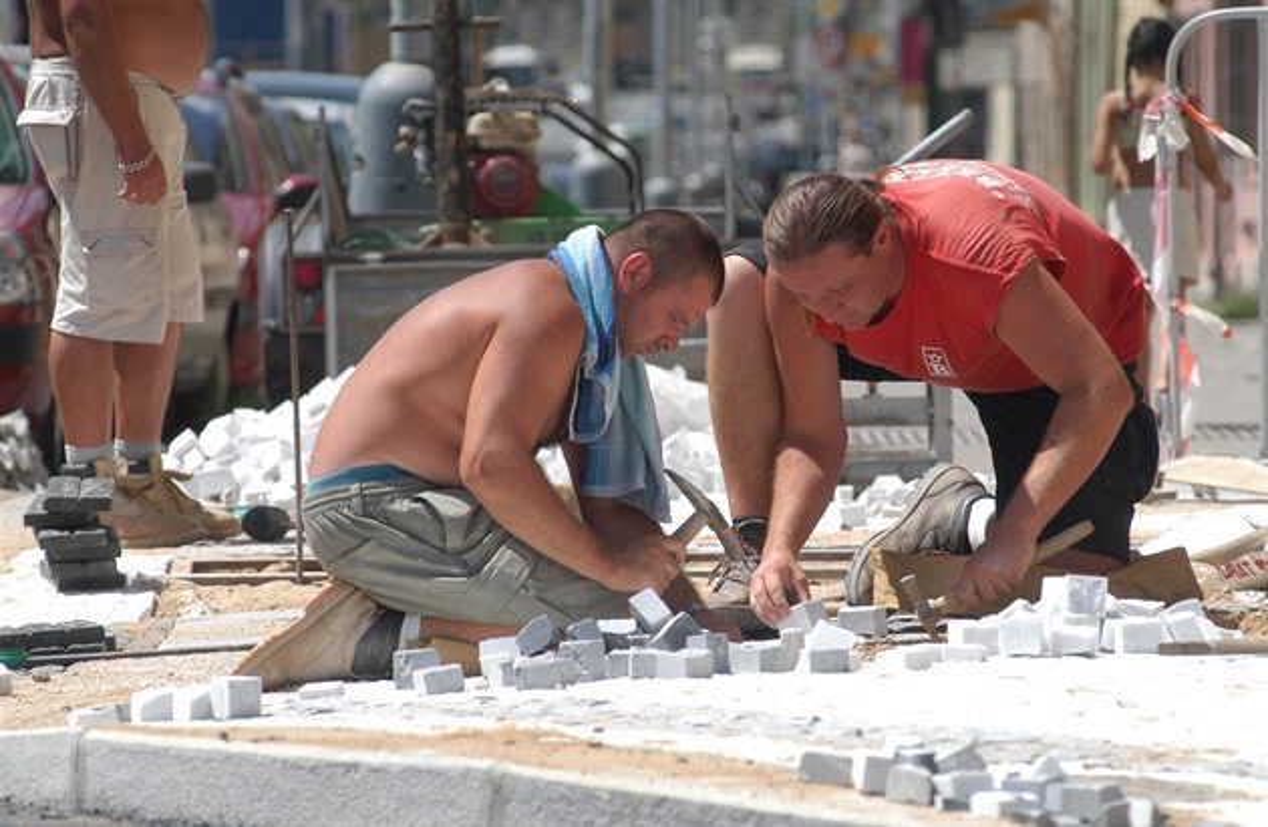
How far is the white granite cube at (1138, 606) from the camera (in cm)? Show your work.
Edges: (1106, 606), (1164, 606)
Physical size ≈ 13.2 cm
Size in the image = 1164 - 1106 = 58 px
Focal length ≈ 5350 px
Depth = focal length · physical size / size in the image = 5350 · 13.2 / 58 = 1217.6 cm
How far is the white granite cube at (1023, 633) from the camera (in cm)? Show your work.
Edges: (997, 633), (1043, 633)
Physical size ≈ 10.1 cm
Size in the image = 1043 - 997 = 46 px
Depth = focal length · physical size / size in the image = 5350 · 10.1 / 46 = 1174.7 cm
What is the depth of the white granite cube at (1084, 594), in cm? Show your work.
Edges: (1086, 575), (1086, 615)
Physical size ≈ 8.9 cm
Size in the image = 615 - 575 = 40 px
Depth = focal length · physical size / size in the image = 5350 · 8.9 / 40 = 1190.4 cm
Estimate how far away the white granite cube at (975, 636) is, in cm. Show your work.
Edges: (945, 635), (998, 636)
Physical size ≈ 11.6 cm
Size in the image = √((998 - 945)² + (636 - 635)²) = 53 px
Depth = focal length · physical size / size in the image = 5350 · 11.6 / 53 = 1170.9 cm
